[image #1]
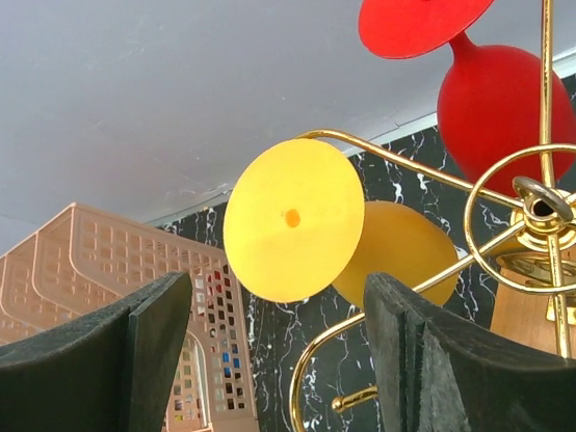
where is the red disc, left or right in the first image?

right

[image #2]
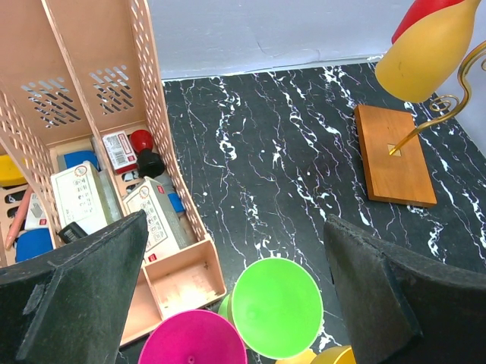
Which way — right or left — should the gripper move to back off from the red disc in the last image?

right

